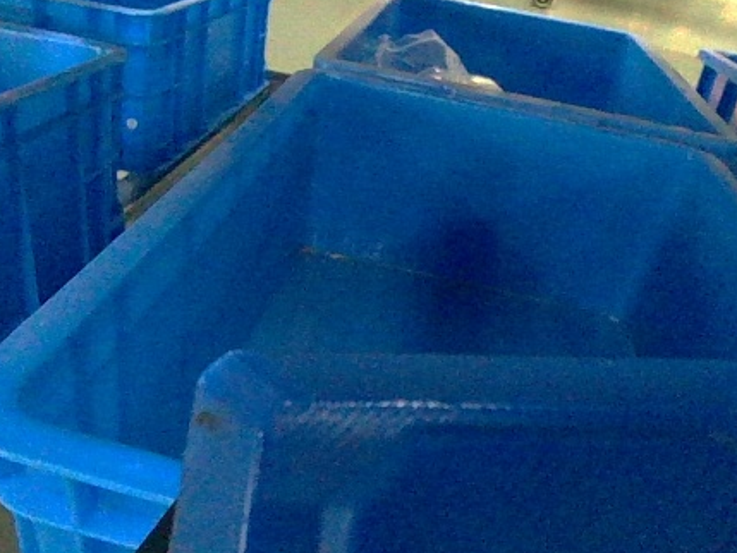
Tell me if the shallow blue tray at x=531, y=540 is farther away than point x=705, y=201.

no

